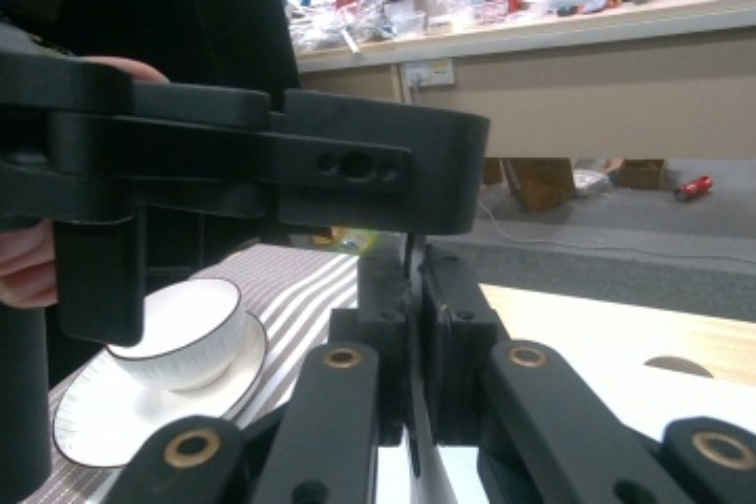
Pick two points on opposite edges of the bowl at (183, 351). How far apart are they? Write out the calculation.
Real size ≈ 11.0 cm
Opposite edges: (146, 385), (227, 280)
Apparent size = √((227 − 146)² + (385 − 280)²) = 133 px
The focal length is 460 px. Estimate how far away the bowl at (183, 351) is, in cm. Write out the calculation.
Distance from the camera = focal length × real size ÷ apparent size = 460 × 11.0 ÷ 133 = 38.0 cm
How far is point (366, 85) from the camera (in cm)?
170.1
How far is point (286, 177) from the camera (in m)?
0.064
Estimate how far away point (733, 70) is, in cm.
118.9
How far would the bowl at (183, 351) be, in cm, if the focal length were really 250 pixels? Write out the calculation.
Distance from the camera = focal length × real size ÷ apparent size = 250 × 11.0 ÷ 133 = 20.7 cm
